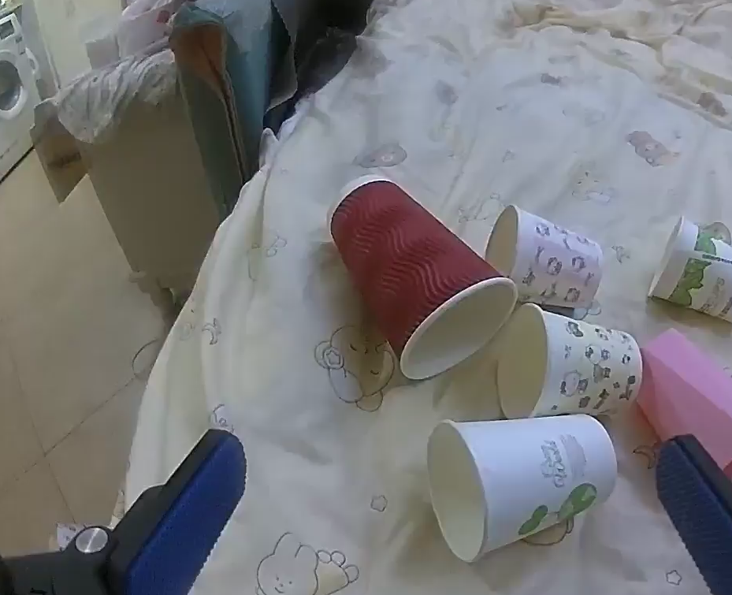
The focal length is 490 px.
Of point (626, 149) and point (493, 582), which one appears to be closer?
point (493, 582)

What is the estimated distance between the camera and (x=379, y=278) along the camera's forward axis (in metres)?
0.294

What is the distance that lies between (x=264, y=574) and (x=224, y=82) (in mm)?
467

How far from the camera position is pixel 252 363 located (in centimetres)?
29.5

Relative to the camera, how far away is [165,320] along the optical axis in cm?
109.9

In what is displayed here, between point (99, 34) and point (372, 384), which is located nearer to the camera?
point (372, 384)

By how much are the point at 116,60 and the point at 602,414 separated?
36.35 inches

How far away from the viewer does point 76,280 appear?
1.262 metres

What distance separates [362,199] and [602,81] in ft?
1.865

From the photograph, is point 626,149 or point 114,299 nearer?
point 626,149

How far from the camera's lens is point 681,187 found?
1.416ft

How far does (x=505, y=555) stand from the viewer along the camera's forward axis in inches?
8.64

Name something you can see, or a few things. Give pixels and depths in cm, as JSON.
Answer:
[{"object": "bedspread", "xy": [643, 123], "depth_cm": 53.5}]

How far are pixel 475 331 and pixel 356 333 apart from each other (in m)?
0.080

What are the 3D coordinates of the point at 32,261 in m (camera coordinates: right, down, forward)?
(-1.164, -0.121, 1.385)

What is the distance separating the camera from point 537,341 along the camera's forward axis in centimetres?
25.1

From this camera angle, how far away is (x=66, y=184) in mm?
876

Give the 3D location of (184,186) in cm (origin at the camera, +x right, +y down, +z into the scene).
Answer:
(-32.6, -19.3, 80.5)
